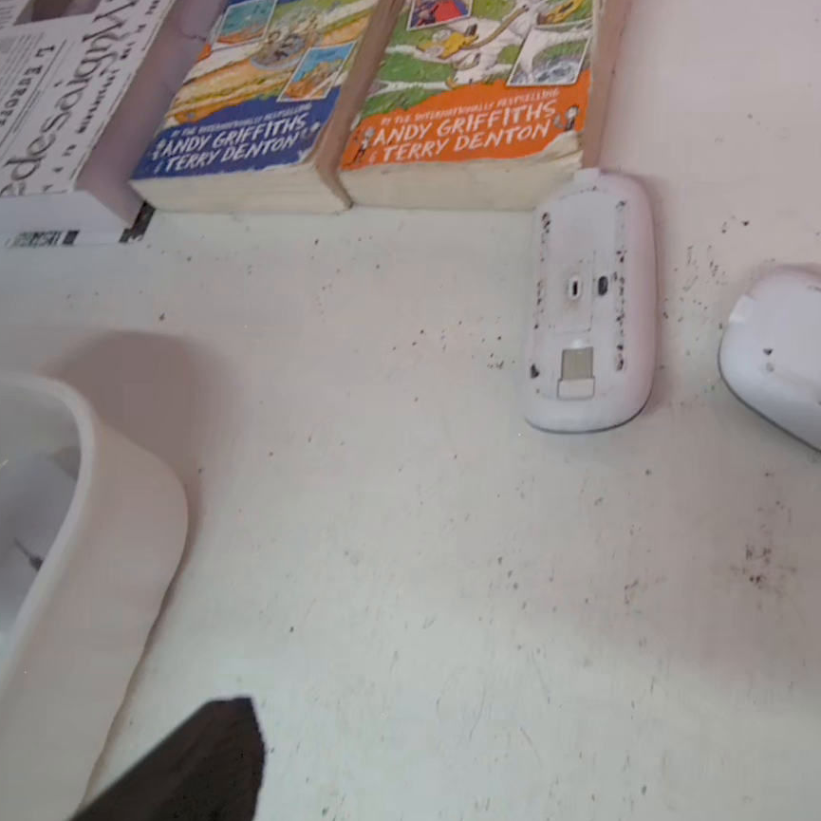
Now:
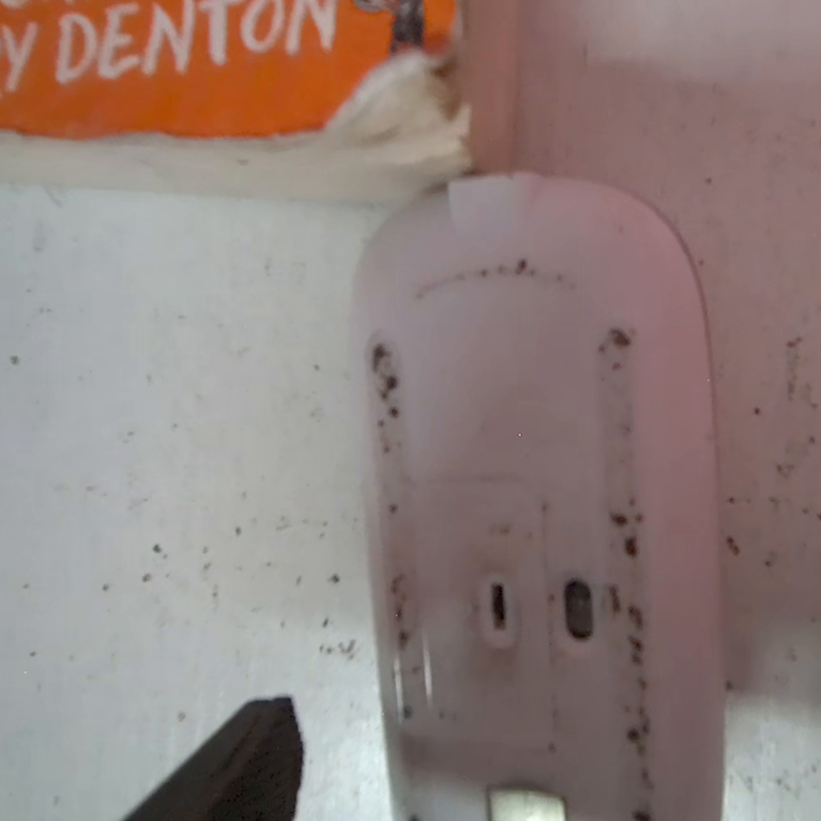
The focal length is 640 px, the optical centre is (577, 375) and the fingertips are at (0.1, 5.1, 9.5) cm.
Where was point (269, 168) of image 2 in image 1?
[516, 172]
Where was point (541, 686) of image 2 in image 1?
[587, 310]
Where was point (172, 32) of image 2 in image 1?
[494, 137]
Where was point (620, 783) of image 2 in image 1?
[612, 337]
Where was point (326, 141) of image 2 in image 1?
[539, 157]
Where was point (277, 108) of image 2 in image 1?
[525, 149]
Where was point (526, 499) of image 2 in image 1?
[588, 251]
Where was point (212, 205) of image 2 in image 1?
[473, 213]
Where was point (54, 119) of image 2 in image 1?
[450, 157]
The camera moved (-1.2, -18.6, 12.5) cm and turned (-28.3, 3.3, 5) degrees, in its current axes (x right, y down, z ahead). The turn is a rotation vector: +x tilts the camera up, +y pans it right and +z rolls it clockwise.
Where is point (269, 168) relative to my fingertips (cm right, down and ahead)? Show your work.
In image 1: (516, 172)
Lens distortion: small, but non-square pixels can throw off triangulation
Depth by eye ~ 9.7 cm
Right of the camera ~ -4.7 cm
Down from the camera ~ -2.9 cm
Offset = (right, down, depth) - fingertips = (-4.7, -2.9, 9.7) - (0.1, 5.1, 9.5) = (-4.8, -8.0, 0.2) cm
Between the fingers? no
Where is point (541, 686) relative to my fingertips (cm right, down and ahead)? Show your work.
In image 1: (587, 310)
Lens distortion: small
With the camera's turn undone = (587, 310) rotated by (28.3, -3.3, -5) degrees = (525, -57)
Shift in y = -57 - 686 = -743 px
Pixels from centre = -57 - 375 = -432 px
Depth = (focal length * move down - pixels from centre * move ahead) / shift = (640 * (-18.6) - (-432) * 12.5) / (-743) = (-11904 - (-5400)) / (-743) = -6504 / (-743) = 8.8 cm
Right of the camera ~ -0.5 cm
Down from the camera ~ 4.0 cm
Offset = (right, down, depth) - fingertips = (-0.5, 4.0, 8.8) - (0.1, 5.1, 9.5) = (-0.6, -1.1, -0.7) cm
Between the fingers? maybe
